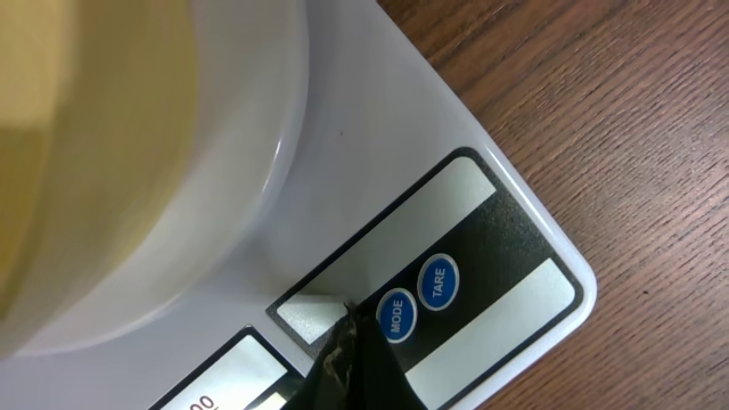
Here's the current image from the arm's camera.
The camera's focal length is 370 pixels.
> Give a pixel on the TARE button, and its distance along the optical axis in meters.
[439, 280], 0.10 m
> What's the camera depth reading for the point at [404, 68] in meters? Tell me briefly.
Somewhere near 0.09 m.
